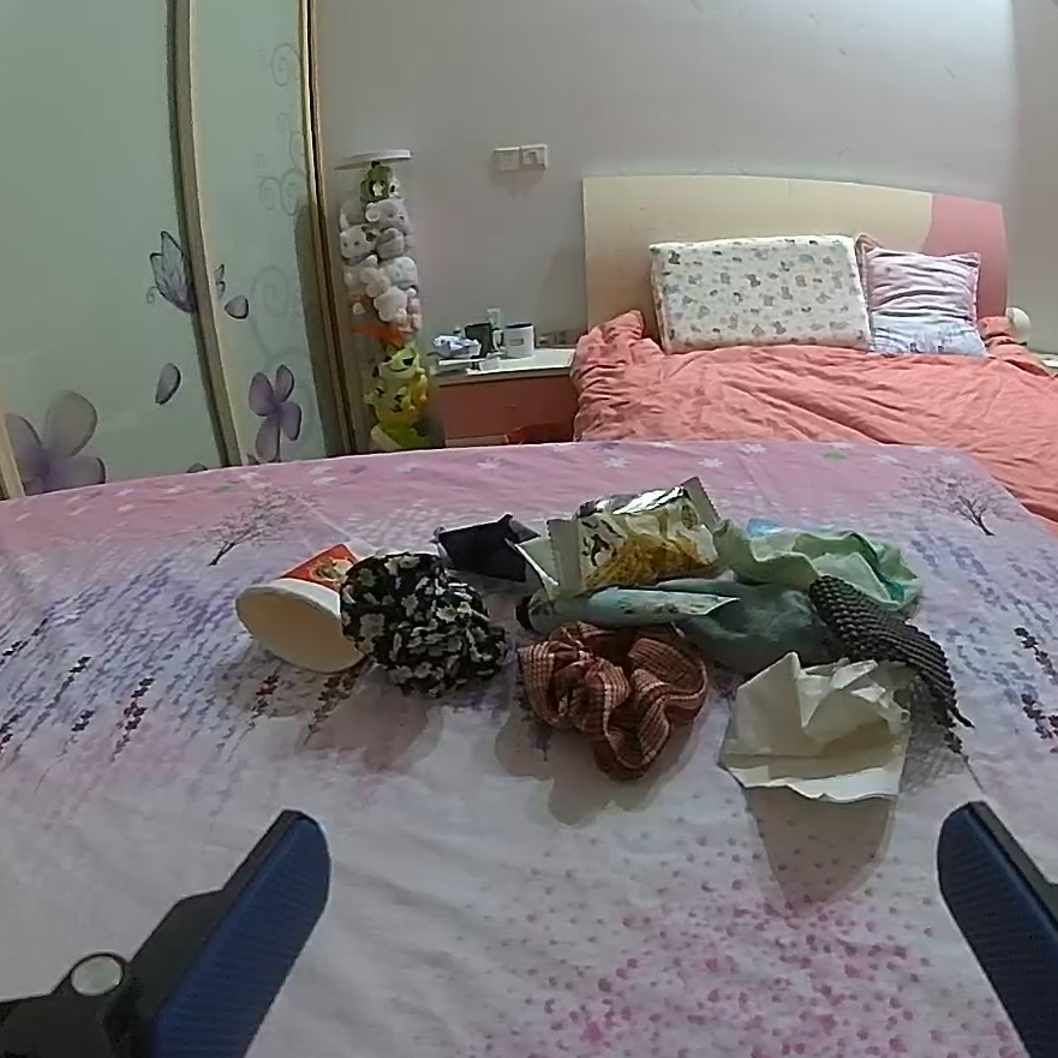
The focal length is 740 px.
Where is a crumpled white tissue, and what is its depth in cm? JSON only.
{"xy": [817, 729], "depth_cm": 29.3}
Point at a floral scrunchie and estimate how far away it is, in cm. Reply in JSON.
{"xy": [420, 621], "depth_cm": 33.0}
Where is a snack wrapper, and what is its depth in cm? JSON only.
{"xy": [643, 543], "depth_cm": 39.4}
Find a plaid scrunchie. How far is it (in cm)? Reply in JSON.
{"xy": [615, 687], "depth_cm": 30.1}
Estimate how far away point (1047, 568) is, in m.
0.453
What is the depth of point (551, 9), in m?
1.785
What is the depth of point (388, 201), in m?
1.943
